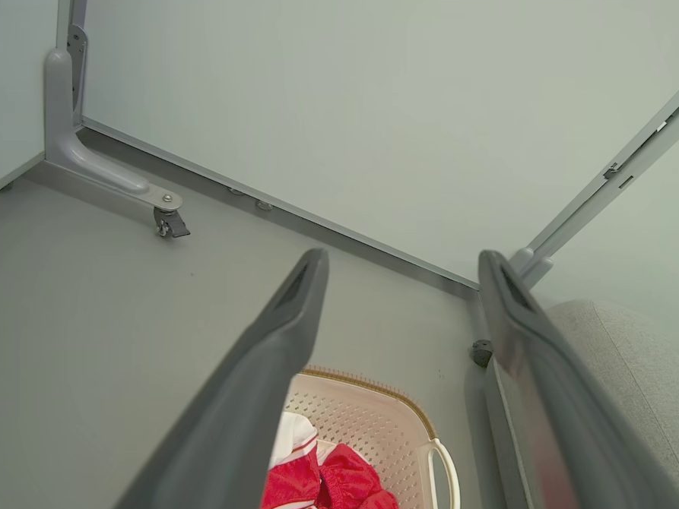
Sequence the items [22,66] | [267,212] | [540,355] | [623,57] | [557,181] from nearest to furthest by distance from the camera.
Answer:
[540,355]
[22,66]
[623,57]
[557,181]
[267,212]

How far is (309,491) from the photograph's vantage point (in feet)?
1.524

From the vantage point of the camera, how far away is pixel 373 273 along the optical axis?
90.7 centimetres

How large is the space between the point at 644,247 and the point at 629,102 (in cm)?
39.3

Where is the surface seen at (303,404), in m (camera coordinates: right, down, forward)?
(-0.048, 0.202, 0.520)

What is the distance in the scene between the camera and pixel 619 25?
20.73 inches

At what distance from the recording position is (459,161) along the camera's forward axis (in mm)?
713

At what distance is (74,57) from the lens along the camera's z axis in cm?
64.8

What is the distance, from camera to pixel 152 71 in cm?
66.0

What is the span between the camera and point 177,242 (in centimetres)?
73.0

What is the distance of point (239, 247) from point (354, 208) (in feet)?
0.812

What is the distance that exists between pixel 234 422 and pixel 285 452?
1.503 feet

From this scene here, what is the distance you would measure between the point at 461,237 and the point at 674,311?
71.4cm

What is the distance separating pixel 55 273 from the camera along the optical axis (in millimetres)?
598

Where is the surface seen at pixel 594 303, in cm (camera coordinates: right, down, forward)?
(43.6, 8.6, 58.8)

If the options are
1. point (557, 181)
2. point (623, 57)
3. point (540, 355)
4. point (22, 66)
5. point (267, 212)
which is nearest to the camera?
point (540, 355)

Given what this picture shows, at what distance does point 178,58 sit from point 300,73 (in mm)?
202

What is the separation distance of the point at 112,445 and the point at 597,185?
0.932 metres

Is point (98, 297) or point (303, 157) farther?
point (303, 157)

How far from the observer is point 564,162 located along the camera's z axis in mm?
690

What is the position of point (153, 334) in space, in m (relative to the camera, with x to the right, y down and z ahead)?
(-0.274, 0.119, 0.595)

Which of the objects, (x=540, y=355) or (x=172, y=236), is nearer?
(x=540, y=355)

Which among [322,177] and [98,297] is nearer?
[98,297]
